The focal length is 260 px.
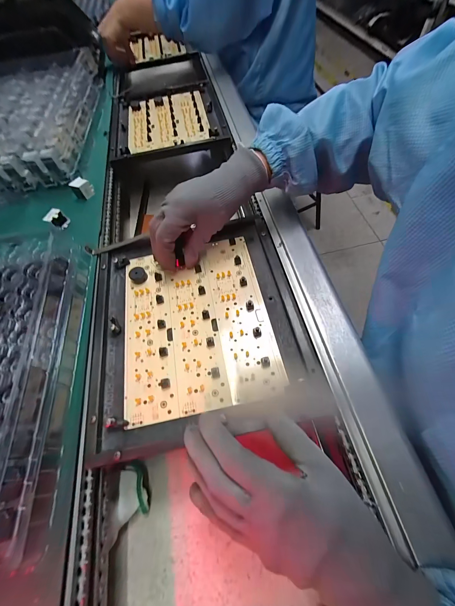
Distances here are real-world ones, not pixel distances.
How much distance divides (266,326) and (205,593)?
0.285 metres

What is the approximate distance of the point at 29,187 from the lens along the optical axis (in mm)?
435

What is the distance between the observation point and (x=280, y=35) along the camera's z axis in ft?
2.160

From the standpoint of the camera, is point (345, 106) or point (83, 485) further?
point (345, 106)

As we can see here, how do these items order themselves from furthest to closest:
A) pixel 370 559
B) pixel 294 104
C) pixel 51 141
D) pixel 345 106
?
pixel 294 104 → pixel 51 141 → pixel 345 106 → pixel 370 559

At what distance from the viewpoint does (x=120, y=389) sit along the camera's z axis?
271 mm

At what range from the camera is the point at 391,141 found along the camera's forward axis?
0.251 meters

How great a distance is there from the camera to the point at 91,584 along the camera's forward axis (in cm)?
20.7

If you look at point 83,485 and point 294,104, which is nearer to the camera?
point 83,485

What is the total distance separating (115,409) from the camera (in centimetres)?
26.0

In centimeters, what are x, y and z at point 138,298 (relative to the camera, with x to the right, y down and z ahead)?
(-11.3, -0.5, 32.5)

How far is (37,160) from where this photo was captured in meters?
0.402

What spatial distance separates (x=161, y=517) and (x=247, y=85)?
0.907m

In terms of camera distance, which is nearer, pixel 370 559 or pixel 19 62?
pixel 370 559

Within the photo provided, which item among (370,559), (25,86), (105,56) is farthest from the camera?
(105,56)

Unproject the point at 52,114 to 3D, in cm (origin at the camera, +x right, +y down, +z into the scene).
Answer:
(-31.3, -33.8, 45.7)

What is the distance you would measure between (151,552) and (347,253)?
117.3 centimetres

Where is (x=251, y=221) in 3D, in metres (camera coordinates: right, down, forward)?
(0.035, -0.118, 0.370)

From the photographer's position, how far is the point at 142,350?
0.954ft

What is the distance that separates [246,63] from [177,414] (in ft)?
2.694

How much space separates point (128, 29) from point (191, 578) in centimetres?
99.5

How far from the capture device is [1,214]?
0.385m

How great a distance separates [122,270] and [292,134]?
27.0cm
